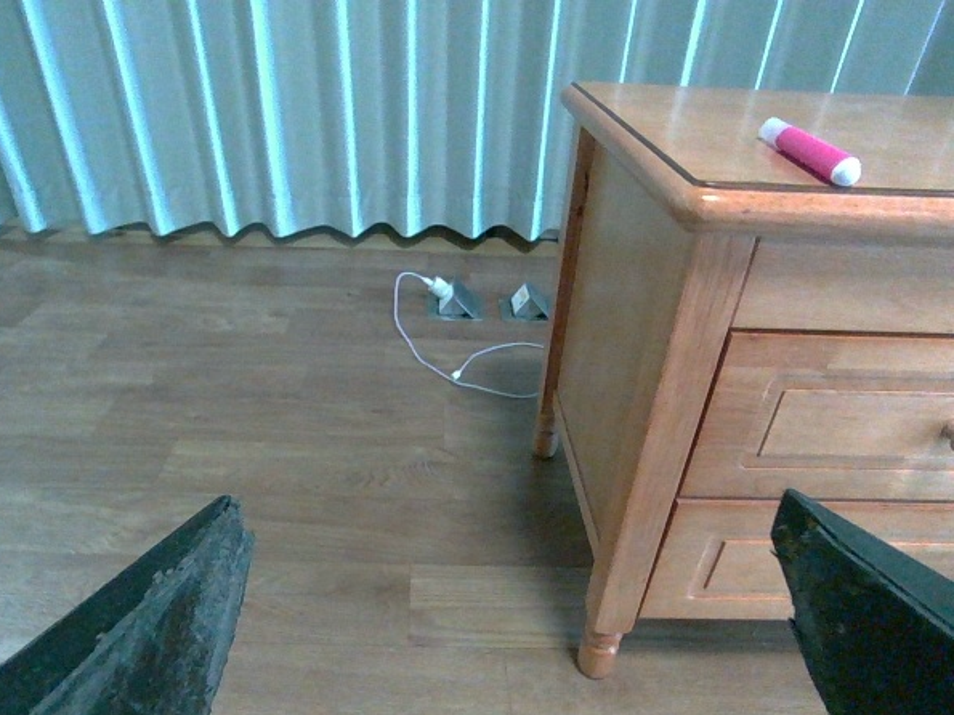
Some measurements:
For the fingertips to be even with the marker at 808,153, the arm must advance 0.337 m.
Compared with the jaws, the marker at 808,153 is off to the right.
